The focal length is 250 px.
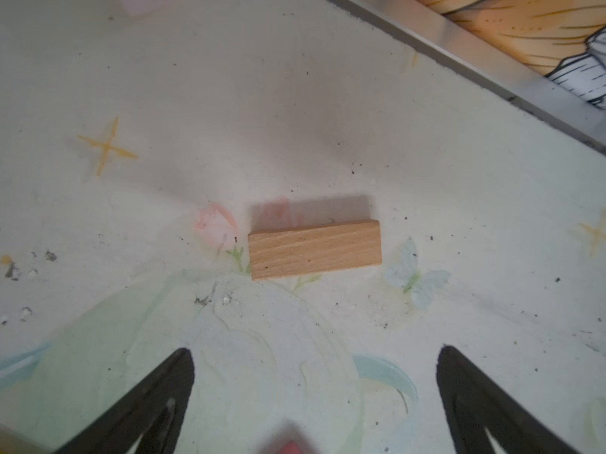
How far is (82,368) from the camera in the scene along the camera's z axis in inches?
5.99

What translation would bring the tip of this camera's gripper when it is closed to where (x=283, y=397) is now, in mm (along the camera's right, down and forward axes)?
(-16, 52, 68)

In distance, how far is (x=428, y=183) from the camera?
163 millimetres

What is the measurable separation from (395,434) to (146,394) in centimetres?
16.9

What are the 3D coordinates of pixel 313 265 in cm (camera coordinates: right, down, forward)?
(0.6, 2.0, 14.6)

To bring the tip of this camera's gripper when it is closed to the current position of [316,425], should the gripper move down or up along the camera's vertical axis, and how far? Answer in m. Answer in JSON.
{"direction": "down", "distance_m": 0.071}

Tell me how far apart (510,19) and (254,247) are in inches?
8.41

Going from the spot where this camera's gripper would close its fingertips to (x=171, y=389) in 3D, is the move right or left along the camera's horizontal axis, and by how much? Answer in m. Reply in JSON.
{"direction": "left", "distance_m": 0.046}

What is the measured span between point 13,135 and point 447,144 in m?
0.25

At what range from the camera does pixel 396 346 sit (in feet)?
0.56

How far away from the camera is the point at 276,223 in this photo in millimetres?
155

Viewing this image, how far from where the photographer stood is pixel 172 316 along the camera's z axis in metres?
0.15

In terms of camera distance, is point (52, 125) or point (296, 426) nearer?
point (52, 125)

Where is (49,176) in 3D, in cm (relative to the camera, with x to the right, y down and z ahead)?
(-13.5, -2.5, 14.3)

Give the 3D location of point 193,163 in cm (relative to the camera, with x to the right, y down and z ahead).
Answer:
(-6.2, -3.4, 14.9)

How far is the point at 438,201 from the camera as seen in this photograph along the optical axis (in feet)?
0.54

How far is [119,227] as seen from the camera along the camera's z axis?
14.8 cm

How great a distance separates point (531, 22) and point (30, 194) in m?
0.31

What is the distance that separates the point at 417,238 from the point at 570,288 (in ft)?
0.42

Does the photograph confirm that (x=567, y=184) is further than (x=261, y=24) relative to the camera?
Yes

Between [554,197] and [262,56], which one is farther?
[554,197]

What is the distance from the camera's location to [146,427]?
0.07 m

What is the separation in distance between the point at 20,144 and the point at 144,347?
0.394 ft

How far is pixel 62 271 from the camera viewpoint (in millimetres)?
147

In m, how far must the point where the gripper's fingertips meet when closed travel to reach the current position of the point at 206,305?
0.09
